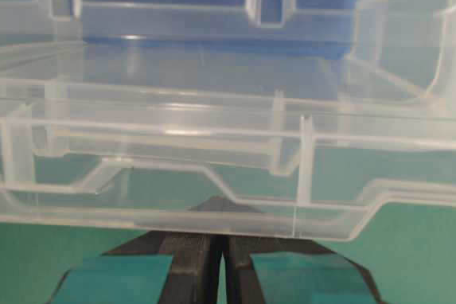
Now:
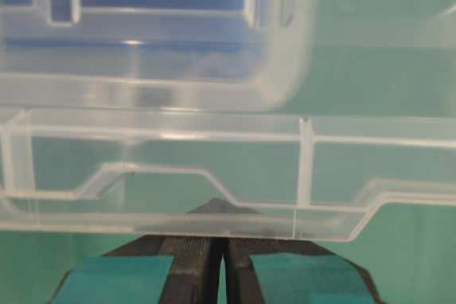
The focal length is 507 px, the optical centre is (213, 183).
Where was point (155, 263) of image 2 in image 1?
on the gripper
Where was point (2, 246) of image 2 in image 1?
[64, 248]
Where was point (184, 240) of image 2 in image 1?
on the gripper
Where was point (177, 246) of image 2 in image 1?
on the gripper
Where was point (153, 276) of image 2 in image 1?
on the gripper
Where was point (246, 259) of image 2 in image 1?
on the gripper
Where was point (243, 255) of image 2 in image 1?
on the gripper
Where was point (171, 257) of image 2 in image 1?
on the gripper
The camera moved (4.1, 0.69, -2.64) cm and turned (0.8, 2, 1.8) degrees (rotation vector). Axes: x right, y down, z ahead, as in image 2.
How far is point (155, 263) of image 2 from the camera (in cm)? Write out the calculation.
Match in image 1: it moves with the camera, so can't triangulate
Depth ≈ 8.8 cm
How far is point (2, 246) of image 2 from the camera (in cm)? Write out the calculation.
Match in image 1: (64, 248)
Lens distortion: small
Without the rotation = (64, 248) rotated by (-0.8, -2, -1.8) degrees = (47, 261)
Parallax in x = 47 - 2 = 45 px
Pixels from centre = 47 - 213 = -166 px
Depth = (focal length × move right - pixels from centre × move ahead) / parallax = (507 × 4.1 - (-166) × (-2.64)) / 45 = (2078.7 - 438.24) / 45 = 1640.46 / 45 = 36.5 cm
